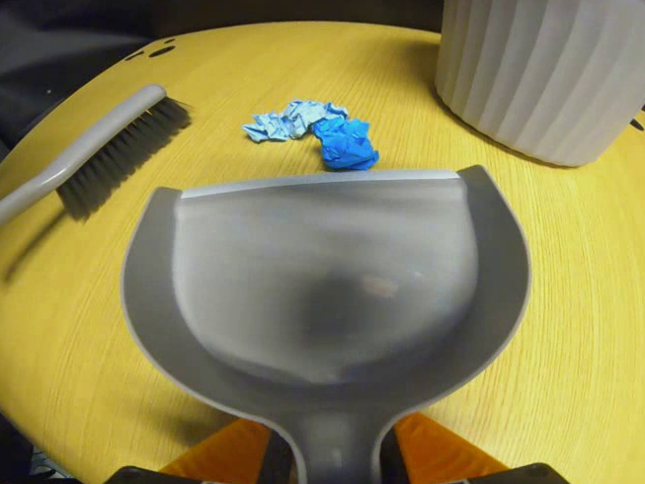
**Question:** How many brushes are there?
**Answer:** Just one

**Question:** Quick one: depth of the crumpled blue wad at x=347, y=145?
**Answer:** ~0.193 m

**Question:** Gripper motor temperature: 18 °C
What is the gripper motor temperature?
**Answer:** The gripper motor is at 18 °C.

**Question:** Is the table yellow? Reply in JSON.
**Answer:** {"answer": "yes"}

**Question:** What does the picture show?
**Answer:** A grey dustpan is held over a round yellow wood-grain table with a brush, crumpled blue scraps and a ridged pale container on it.

**Question:** how far is the paler blue scrap at x=287, y=121 from the point at x=539, y=144 in real life
**Answer:** ~0.199 m

